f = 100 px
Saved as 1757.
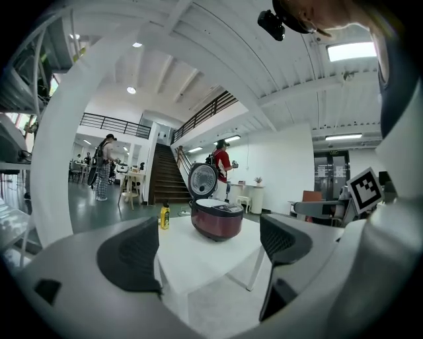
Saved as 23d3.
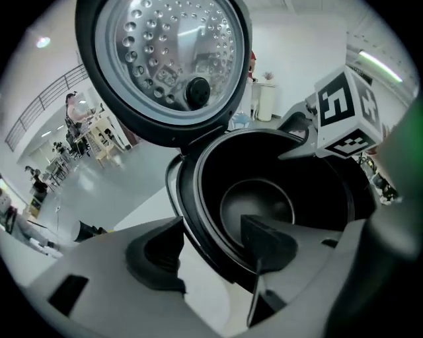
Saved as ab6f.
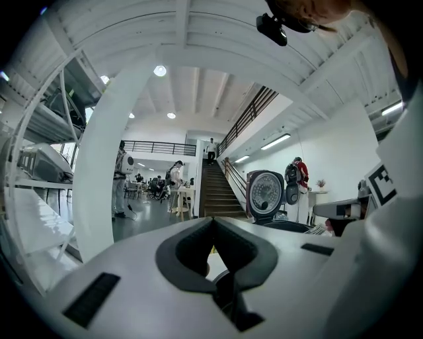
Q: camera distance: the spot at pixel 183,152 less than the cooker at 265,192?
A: No.
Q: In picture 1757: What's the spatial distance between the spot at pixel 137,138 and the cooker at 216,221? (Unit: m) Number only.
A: 6.1
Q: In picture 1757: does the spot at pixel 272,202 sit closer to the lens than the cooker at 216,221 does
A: No.
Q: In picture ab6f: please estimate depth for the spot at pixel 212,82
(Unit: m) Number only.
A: 4.2
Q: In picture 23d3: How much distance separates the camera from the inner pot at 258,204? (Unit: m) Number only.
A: 0.2
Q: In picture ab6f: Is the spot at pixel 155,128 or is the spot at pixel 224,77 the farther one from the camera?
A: spot at pixel 155,128
